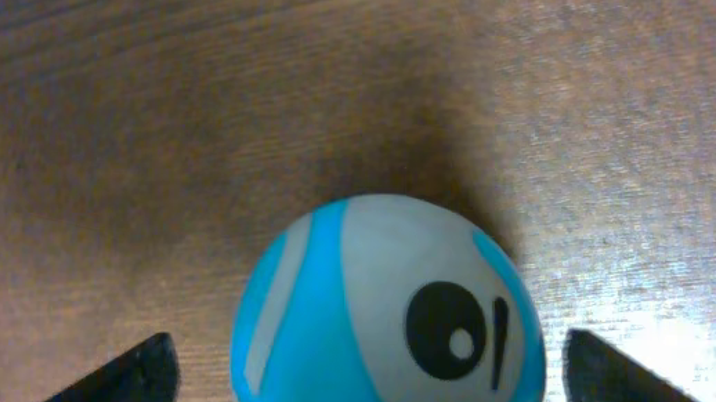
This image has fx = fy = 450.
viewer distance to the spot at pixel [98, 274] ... 5.1 inches
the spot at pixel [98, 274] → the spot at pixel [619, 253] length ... 5.6 inches
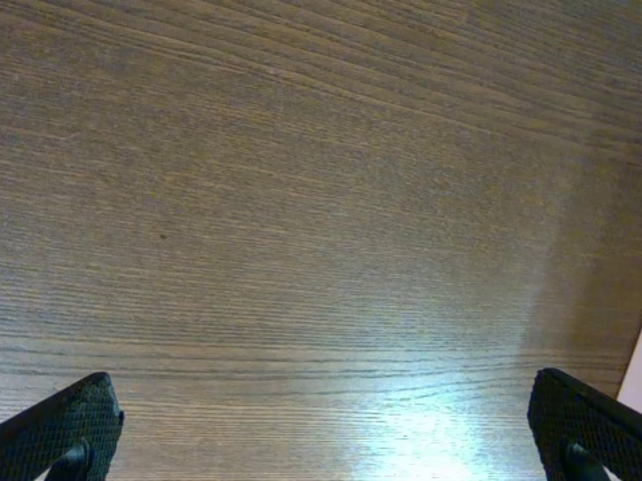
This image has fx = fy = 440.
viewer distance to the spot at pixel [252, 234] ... 9.0 inches
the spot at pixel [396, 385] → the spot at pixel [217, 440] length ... 4.4 inches
